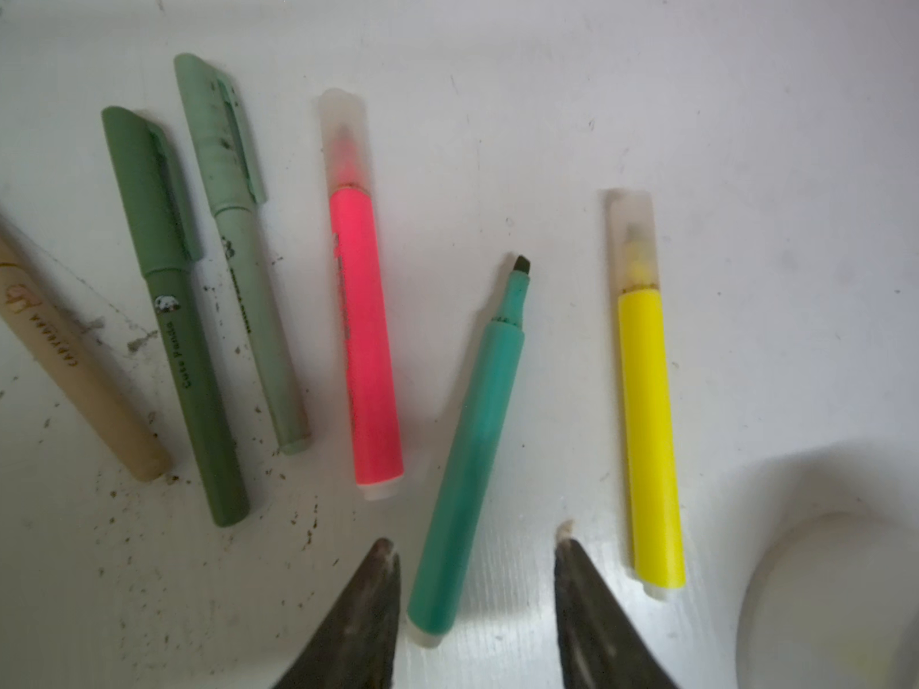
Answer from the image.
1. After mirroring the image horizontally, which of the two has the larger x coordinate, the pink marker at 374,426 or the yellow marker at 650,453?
the pink marker
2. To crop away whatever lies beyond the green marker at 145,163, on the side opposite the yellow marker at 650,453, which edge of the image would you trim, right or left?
left
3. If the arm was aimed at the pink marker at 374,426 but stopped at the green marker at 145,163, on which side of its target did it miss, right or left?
left
